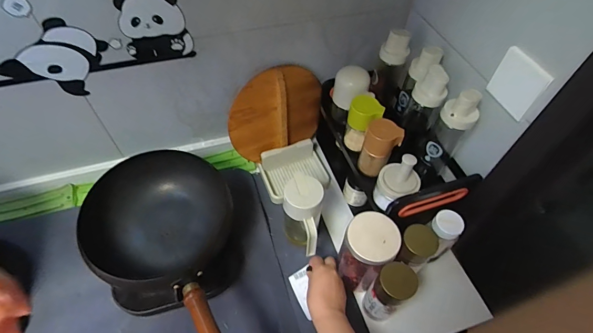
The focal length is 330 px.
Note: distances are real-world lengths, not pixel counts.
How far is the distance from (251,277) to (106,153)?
0.488 metres

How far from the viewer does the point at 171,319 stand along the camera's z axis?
0.656 m

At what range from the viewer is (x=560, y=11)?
50.5 cm

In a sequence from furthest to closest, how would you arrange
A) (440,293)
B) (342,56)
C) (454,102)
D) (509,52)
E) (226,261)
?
(342,56)
(440,293)
(226,261)
(454,102)
(509,52)

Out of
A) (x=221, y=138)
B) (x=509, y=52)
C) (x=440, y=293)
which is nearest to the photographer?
(x=509, y=52)

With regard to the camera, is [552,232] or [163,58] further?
[552,232]

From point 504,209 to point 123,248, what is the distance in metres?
0.859

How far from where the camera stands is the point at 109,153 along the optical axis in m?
0.842

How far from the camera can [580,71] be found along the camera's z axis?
419 millimetres

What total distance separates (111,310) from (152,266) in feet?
0.401

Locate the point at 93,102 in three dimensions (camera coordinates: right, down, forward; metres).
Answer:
(-0.431, -0.137, 0.702)

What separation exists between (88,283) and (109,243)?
0.127 meters

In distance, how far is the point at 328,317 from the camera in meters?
0.546

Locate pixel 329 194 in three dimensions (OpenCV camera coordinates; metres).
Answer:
(0.088, 0.073, 0.871)

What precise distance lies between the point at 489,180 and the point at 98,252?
0.752 metres

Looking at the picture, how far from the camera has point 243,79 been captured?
75.4 cm

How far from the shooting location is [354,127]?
688 mm

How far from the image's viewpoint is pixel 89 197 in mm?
632

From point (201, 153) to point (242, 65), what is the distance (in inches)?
11.12

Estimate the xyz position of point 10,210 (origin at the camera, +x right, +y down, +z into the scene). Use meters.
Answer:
(-0.687, 0.107, 0.794)

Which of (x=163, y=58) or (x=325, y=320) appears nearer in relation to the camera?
(x=325, y=320)

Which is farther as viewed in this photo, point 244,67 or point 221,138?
point 221,138

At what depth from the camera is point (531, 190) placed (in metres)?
0.698
